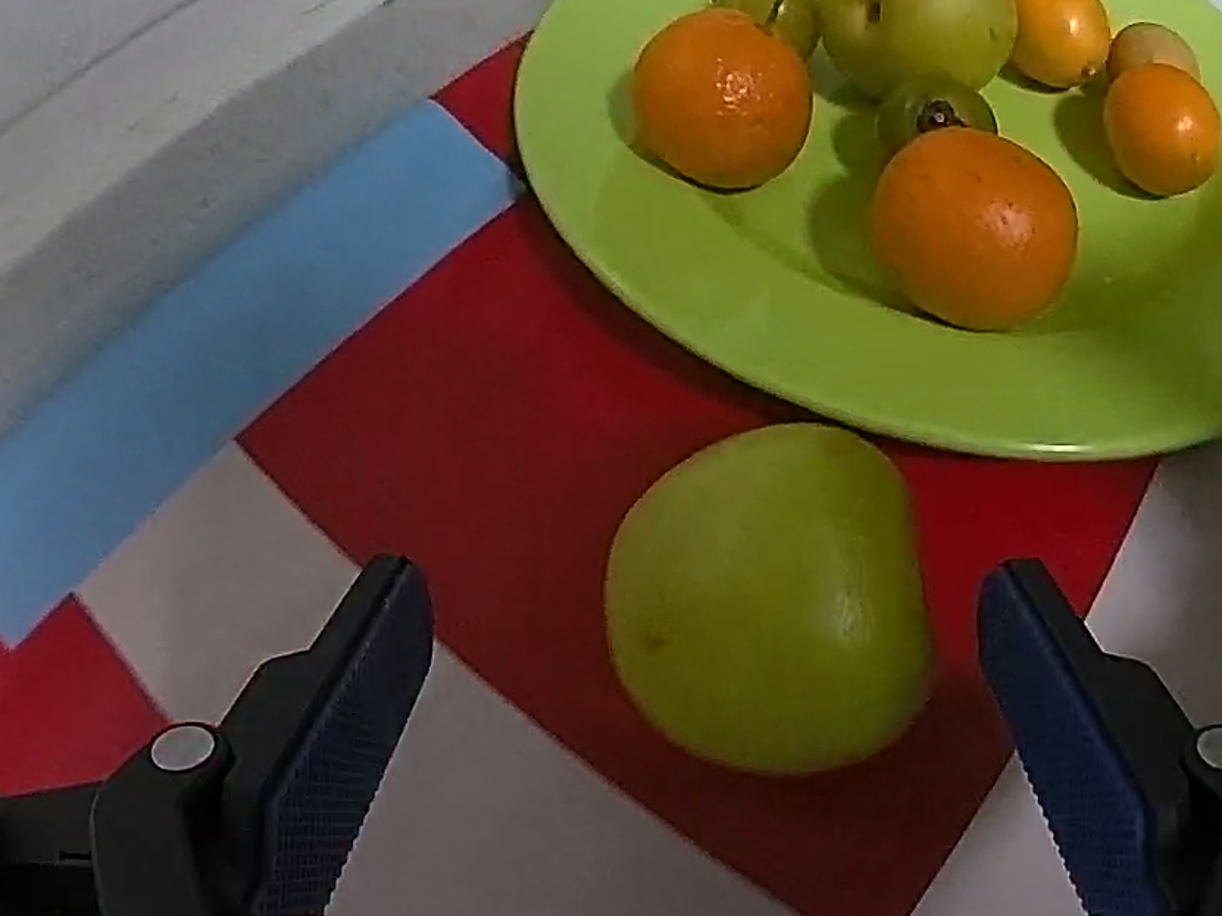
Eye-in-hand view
A shout from the camera bounces off each object. Which of the oranges or the green apple sends its echo back quicker?
The green apple.
If a robot told to pick up whichever of the oranges or the green apple is on the left grabbed the wrong one, which did it grab?
The oranges.
A time-of-flight sensor at the camera times light round trips. Which gives the longer round trip: the oranges or the green apple?
The oranges.
Interpolating halfway from the green apple toward the oranges, is the new point to the left or right of where you started?
Right.
If a scanner read this picture from top to bottom, which of the green apple or the oranges would get scanned last?
The green apple.
